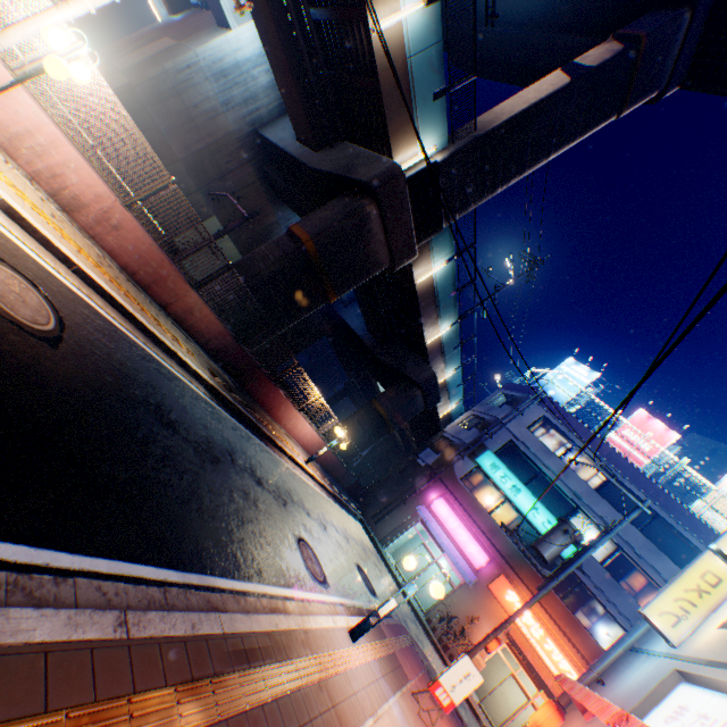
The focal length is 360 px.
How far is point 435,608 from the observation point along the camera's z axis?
69.8 ft

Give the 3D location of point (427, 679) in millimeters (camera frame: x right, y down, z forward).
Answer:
(2057, 10138, 11648)

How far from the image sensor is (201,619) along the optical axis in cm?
377

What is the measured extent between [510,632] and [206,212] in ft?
90.9

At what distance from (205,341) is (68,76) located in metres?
7.12

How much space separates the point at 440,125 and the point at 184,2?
20.7 meters

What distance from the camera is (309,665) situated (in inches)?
205

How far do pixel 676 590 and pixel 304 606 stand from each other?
979 cm

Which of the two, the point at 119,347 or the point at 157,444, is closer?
the point at 157,444

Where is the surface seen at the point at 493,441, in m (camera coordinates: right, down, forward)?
(9.15, 5.48, 25.58)

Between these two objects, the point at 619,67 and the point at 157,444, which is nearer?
the point at 157,444

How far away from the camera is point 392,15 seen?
10.6 m

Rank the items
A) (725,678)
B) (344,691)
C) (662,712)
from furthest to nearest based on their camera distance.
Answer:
(662,712) > (725,678) > (344,691)

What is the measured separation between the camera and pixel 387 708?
6.99m

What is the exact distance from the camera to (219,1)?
48.8 feet

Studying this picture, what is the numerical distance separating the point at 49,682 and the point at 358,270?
14.1 m

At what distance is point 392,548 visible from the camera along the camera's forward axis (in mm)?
25578

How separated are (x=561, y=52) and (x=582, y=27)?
1.18 m

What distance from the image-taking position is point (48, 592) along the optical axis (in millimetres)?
2740

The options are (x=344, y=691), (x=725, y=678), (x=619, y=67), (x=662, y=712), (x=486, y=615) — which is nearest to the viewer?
(x=344, y=691)

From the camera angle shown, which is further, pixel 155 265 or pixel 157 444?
pixel 155 265

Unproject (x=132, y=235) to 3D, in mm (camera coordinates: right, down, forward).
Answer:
(-5430, -3002, 8539)

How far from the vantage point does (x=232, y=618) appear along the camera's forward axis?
168 inches
